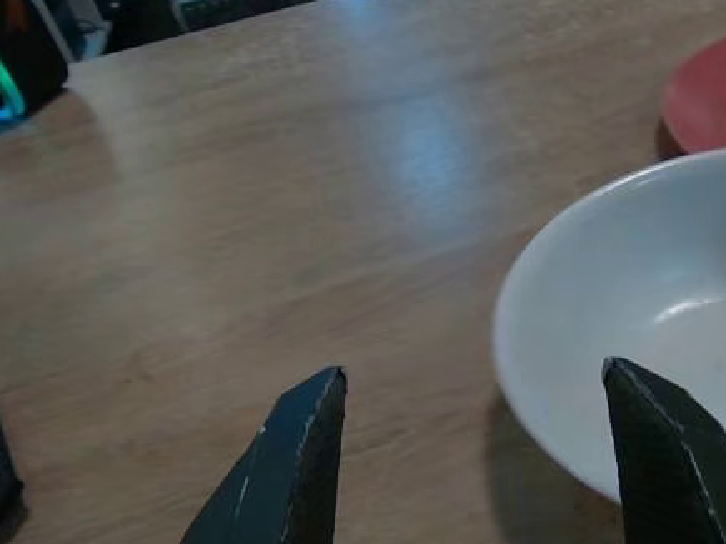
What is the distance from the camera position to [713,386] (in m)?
0.22

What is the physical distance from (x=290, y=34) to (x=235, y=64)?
0.06 m

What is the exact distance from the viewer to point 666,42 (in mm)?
426

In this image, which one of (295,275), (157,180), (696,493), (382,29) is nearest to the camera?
(696,493)

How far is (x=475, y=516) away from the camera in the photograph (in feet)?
0.68

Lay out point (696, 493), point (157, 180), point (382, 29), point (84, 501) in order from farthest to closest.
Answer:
point (382, 29), point (157, 180), point (84, 501), point (696, 493)

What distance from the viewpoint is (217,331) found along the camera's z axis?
1.005 feet

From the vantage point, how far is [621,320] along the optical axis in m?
0.24

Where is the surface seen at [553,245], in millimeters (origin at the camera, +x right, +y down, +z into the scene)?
(68, -9, 237)

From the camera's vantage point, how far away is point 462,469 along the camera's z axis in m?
0.22

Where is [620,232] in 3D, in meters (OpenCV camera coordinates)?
(0.095, -0.015, 0.245)

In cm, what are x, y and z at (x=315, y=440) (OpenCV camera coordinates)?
(-0.6, 2.2, 8.6)

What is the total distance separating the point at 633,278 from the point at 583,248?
0.078ft

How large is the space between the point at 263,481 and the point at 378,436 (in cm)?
16.8

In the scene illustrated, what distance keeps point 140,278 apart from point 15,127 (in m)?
0.28

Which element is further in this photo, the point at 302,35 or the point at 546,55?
the point at 302,35

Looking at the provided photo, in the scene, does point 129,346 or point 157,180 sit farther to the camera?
point 157,180

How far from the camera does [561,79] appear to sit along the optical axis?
42.0 centimetres

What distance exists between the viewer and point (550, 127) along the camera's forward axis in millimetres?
376

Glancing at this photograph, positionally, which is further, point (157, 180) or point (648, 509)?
point (157, 180)

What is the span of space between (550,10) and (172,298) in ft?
1.18

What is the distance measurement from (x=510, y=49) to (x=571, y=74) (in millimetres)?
64

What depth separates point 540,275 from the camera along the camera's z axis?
23.2 cm
